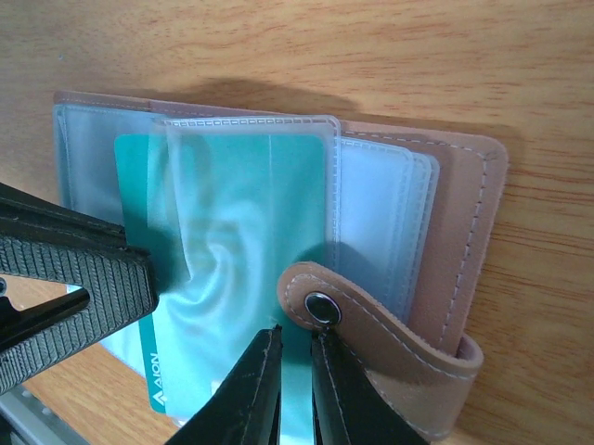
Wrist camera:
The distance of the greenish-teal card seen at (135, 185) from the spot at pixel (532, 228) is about 9 centimeters.
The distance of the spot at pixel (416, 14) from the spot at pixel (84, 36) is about 12 centimeters.
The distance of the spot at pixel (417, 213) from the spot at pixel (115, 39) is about 12 centimeters.
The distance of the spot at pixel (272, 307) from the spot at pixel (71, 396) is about 18 centimeters.
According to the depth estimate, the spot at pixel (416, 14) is 7 centimeters from the camera.
